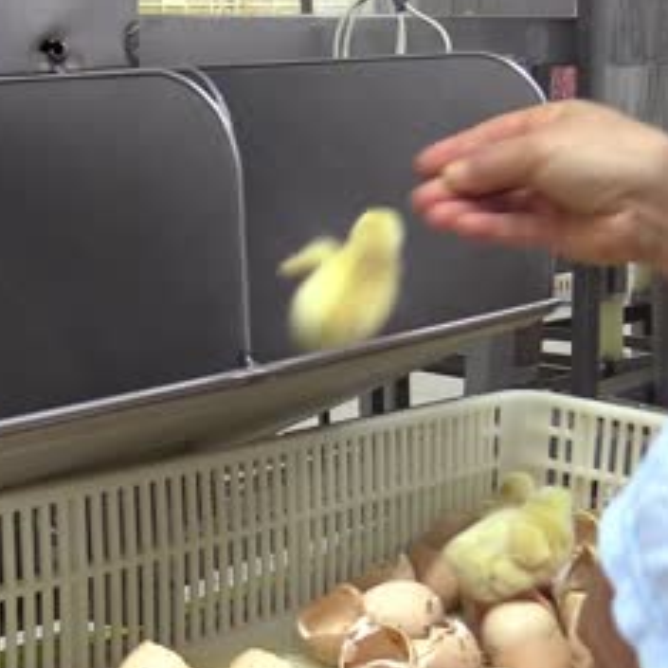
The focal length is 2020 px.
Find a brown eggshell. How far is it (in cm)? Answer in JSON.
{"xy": [538, 660], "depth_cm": 138.8}
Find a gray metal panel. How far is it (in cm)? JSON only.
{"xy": [112, 427], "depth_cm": 127.6}
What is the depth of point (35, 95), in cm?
119.1
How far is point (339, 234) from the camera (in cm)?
135.5
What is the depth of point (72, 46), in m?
1.21
